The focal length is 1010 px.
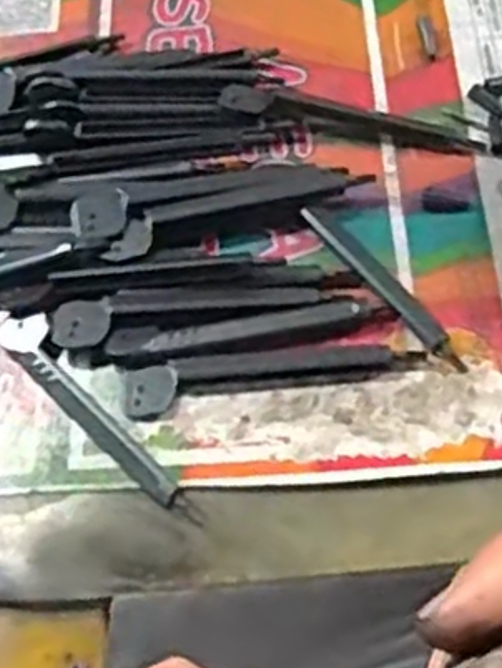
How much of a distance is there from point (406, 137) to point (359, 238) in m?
0.047

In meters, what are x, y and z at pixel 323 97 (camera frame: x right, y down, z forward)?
(0.027, -0.087, 0.364)

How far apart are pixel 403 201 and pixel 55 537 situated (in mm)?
155

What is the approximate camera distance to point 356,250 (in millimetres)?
333

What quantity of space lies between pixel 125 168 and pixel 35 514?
118 mm

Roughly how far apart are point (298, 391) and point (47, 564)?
0.288ft

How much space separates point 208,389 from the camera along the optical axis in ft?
1.038

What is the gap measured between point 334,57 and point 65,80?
0.334 feet

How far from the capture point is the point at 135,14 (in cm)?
39.1

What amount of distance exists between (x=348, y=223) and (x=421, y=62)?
7.8cm

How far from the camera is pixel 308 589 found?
0.276 m

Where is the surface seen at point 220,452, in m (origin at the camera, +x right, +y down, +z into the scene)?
(-0.009, 0.035, 0.307)

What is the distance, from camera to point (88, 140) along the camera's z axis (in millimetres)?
349

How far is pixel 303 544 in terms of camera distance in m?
0.294

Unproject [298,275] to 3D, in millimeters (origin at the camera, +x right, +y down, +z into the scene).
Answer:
(15, -19, 327)

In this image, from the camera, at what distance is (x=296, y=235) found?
337mm

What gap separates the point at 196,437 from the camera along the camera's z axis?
309 mm

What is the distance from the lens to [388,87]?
365 millimetres
